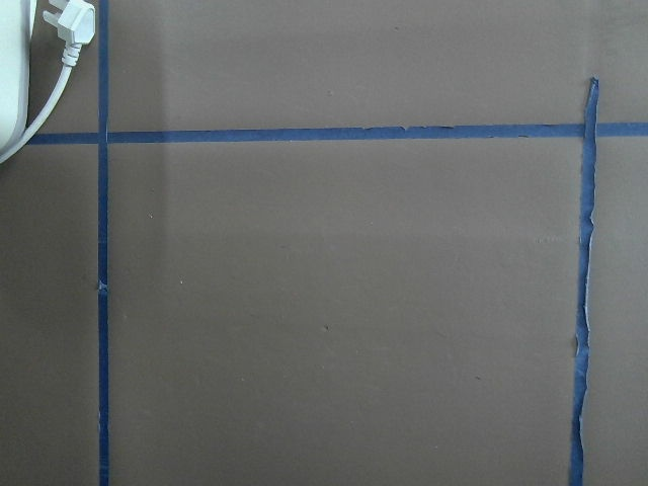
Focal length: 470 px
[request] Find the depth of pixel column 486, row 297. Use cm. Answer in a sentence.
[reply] From the viewpoint of this photo, pixel column 486, row 297 is 36.3 centimetres away.
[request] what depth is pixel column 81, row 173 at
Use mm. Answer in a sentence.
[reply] From the viewpoint of this photo, pixel column 81, row 173 is 427 millimetres away.
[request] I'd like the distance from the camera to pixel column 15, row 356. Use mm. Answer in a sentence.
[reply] The estimated depth of pixel column 15, row 356 from the camera is 445 millimetres.
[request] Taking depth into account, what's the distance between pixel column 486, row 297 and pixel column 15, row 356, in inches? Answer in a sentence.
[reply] In the real scene, pixel column 486, row 297 and pixel column 15, row 356 are separated by 17.0 inches, point to point.
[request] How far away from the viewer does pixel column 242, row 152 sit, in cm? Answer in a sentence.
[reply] From the lens, pixel column 242, row 152 is about 39.7 centimetres away.
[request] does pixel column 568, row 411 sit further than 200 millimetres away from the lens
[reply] yes
